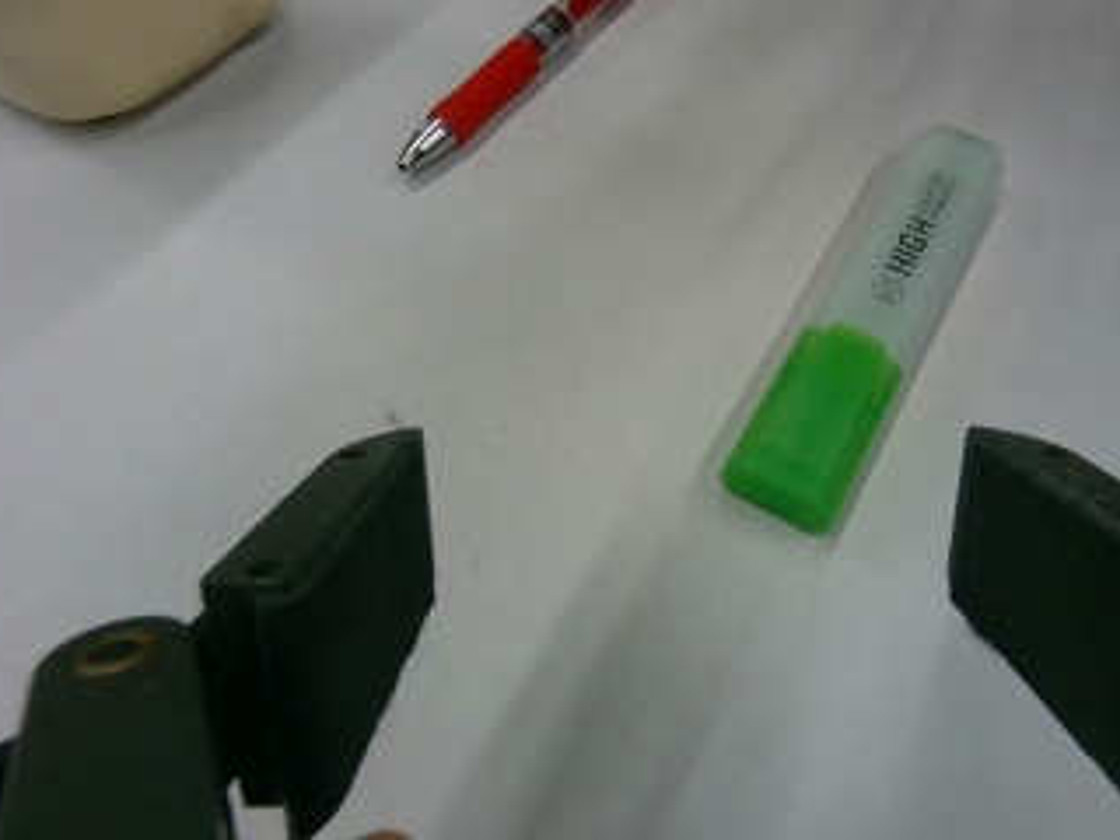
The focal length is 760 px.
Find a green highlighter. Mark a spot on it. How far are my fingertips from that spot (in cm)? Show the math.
Where the fingertips would meet: at (698, 470), depth ≈ 11.4 cm
Green highlighter: at (862, 334), depth ≈ 16.3 cm
Ahead = object depth − fingertip depth = 16.3 − 11.4 = 4.9 cm
Right of the fingertips ≈ 3.9 cm
Down from the fingertips ≈ -2.6 cm
Straight-line distance = √(ahead² + right² + down²) = √(4.9² + 3.9² + (-2.6)²) = 6.8 cm
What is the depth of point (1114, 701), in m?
0.075
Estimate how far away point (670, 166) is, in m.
0.209
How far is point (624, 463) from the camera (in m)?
0.162
